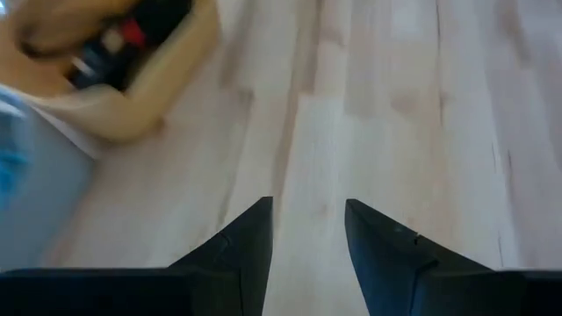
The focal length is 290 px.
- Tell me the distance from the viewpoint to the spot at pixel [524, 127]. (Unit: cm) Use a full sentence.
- From where the picture was taken, the spot at pixel [524, 127] is about 24.3 cm away.
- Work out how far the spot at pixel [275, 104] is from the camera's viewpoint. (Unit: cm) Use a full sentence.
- The range from the camera to the spot at pixel [275, 104] is 27.0 cm.
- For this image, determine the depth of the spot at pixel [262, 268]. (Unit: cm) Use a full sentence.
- The distance between the lens and the spot at pixel [262, 268] is 8.4 cm.
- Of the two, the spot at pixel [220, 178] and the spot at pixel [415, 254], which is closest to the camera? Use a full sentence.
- Of the spot at pixel [220, 178] and the spot at pixel [415, 254], the camera is closer to the spot at pixel [415, 254].
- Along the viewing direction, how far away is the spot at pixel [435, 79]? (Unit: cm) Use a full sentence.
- In camera coordinates, the spot at pixel [435, 79] has a depth of 27.0 cm.
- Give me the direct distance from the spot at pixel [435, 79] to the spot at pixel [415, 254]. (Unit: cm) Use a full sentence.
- In the real scene, the spot at pixel [435, 79] and the spot at pixel [415, 254] are separated by 25.7 cm, point to point.
